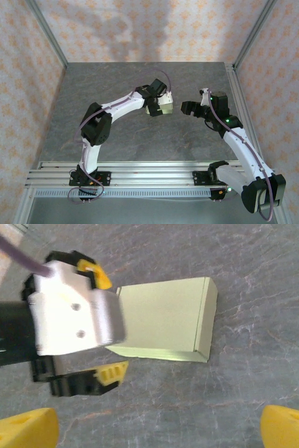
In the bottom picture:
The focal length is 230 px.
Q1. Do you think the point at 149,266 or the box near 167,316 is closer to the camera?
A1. box near 167,316

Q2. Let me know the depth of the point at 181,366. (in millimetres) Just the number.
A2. 316

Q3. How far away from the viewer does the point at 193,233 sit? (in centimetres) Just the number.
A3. 38.8

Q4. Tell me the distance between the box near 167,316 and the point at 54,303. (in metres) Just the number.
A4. 0.157

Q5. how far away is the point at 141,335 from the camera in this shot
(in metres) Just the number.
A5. 0.313

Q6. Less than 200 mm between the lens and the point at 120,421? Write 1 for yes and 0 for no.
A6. 0

